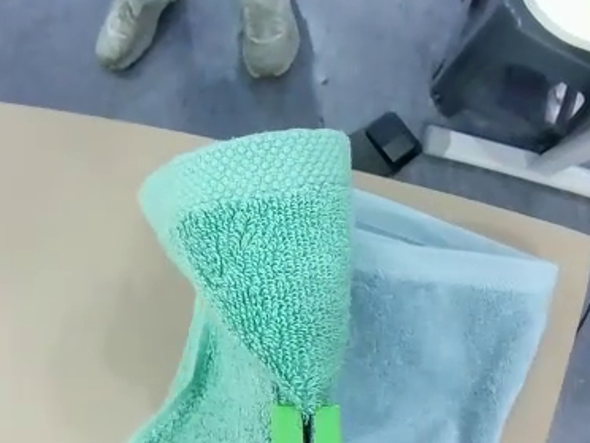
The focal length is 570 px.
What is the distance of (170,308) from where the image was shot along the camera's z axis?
0.342 metres

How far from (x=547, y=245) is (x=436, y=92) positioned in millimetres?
910

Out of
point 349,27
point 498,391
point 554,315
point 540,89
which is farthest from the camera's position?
point 349,27

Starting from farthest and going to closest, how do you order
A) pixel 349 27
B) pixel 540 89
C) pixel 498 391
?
pixel 349 27
pixel 540 89
pixel 498 391

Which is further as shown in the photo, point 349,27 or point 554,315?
point 349,27

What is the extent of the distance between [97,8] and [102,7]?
0.042 ft

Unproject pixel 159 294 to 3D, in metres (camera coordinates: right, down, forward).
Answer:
(-0.083, 0.044, 0.343)

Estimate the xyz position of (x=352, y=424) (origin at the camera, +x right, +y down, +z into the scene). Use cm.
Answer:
(3.3, 11.3, 30.7)

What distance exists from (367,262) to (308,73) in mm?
991

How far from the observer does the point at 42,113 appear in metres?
0.361

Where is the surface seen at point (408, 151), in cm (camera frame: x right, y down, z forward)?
(23.3, -14.7, 117.5)

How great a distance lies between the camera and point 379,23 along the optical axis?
4.069 ft

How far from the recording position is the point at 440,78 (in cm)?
114.2

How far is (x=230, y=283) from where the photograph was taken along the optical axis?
0.137m

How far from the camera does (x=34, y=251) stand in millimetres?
352

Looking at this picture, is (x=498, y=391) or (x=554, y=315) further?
(x=554, y=315)

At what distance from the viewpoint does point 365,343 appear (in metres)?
0.311

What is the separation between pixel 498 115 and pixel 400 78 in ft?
0.746

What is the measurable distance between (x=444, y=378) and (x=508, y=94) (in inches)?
37.88

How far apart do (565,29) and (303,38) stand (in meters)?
0.952

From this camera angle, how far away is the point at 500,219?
335 mm

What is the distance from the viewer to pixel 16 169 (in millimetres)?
358

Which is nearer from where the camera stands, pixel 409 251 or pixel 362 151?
pixel 409 251
